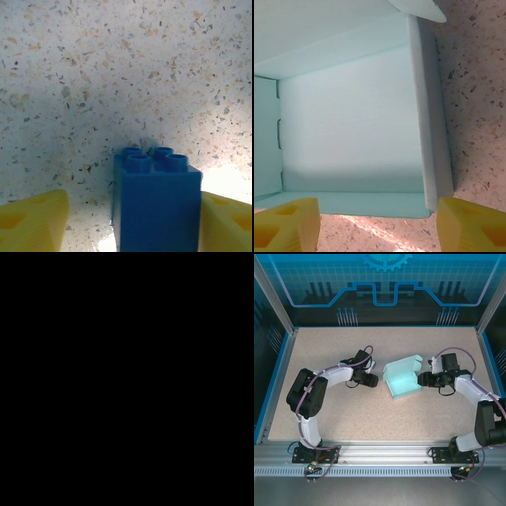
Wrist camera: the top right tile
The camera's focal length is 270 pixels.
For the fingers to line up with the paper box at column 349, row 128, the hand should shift two centimetres left.
